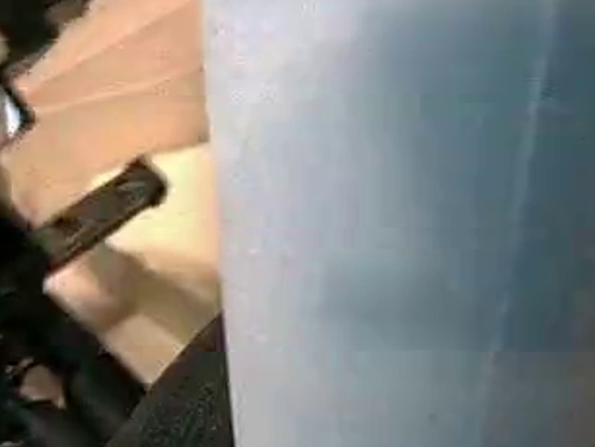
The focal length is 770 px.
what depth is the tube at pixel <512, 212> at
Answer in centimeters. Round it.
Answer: The depth is 5 cm.
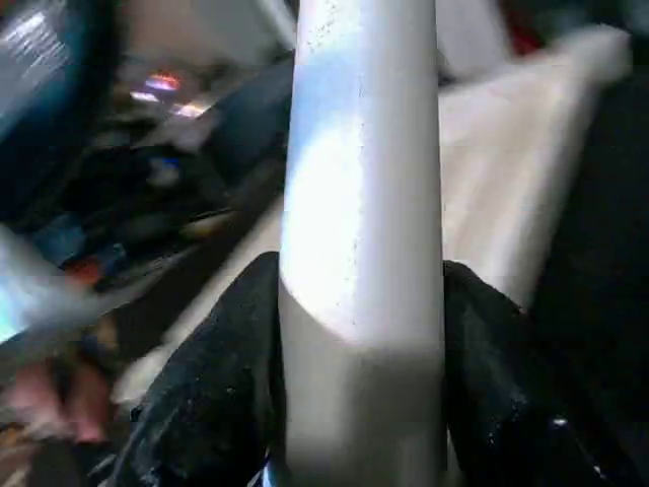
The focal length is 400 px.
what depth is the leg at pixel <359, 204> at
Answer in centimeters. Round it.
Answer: The depth is 8 cm.
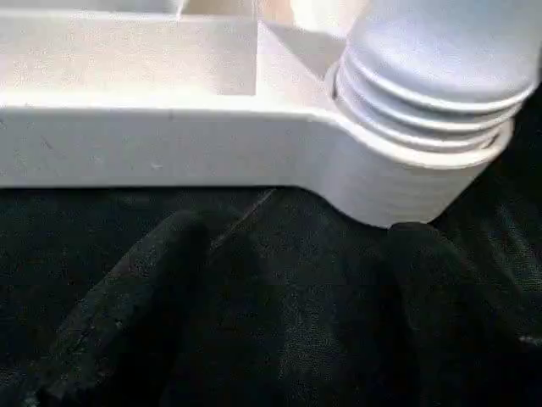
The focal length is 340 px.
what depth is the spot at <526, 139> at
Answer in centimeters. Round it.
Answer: The depth is 16 cm.
